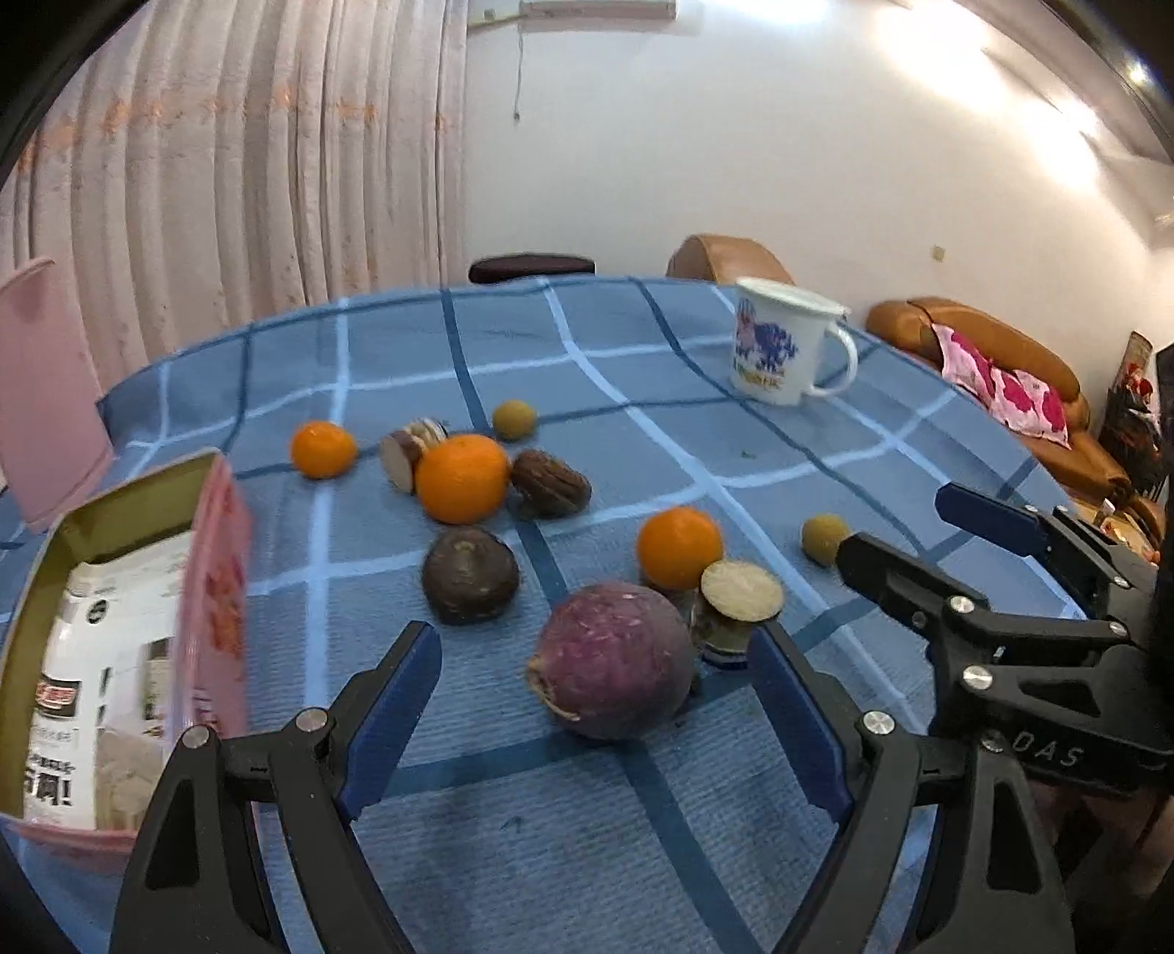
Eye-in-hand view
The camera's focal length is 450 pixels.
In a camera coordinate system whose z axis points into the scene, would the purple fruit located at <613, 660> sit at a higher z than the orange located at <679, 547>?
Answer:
no
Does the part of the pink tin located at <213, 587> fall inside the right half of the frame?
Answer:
no
